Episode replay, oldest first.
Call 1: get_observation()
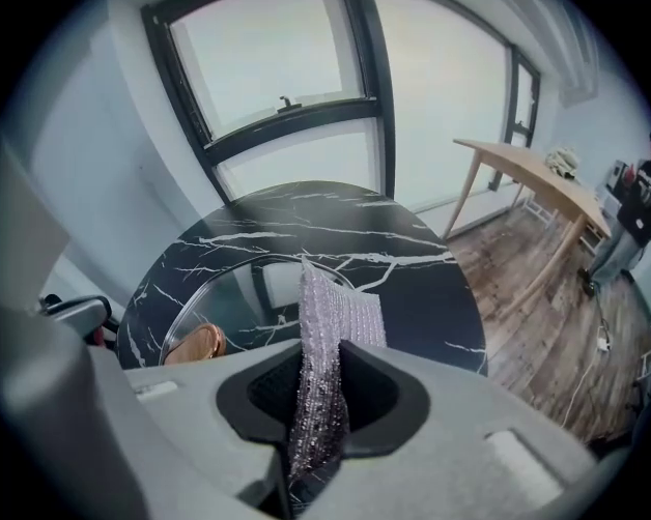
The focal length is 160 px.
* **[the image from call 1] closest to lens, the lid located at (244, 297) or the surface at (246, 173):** the lid located at (244, 297)
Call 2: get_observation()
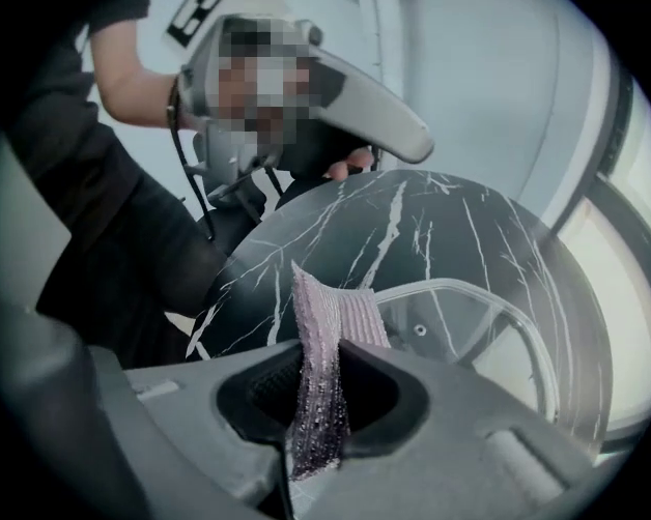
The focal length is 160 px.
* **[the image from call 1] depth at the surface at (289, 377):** 73 millimeters
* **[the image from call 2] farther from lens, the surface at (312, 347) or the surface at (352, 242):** the surface at (352, 242)
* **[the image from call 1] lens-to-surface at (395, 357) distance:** 68 millimeters
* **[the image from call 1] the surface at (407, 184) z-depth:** 1025 millimeters
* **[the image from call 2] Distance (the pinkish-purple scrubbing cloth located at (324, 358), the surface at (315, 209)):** 252 millimeters
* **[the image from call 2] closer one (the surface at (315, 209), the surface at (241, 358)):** the surface at (241, 358)
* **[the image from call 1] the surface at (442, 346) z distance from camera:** 114 millimeters
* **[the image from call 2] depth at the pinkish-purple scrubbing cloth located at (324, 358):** 83 millimeters
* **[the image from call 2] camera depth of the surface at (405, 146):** 68 millimeters
